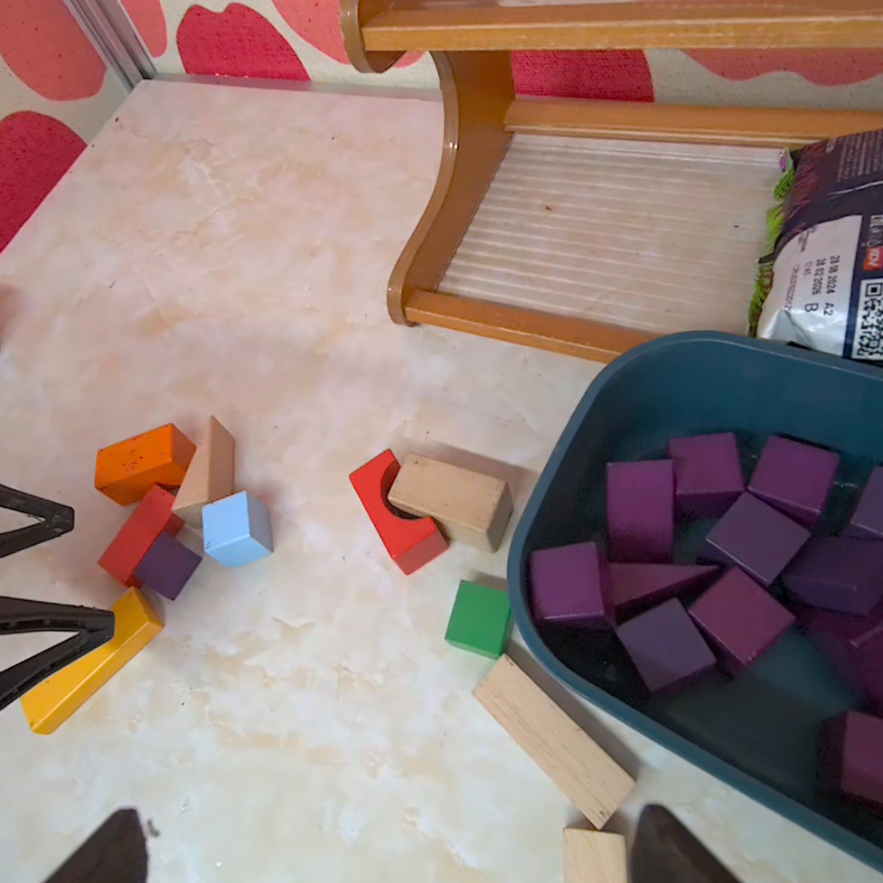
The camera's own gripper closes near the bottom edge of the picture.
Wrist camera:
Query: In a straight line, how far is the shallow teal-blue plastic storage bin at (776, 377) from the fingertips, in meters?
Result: The gap from the gripper tips to the shallow teal-blue plastic storage bin at (776, 377) is around 0.264 m.
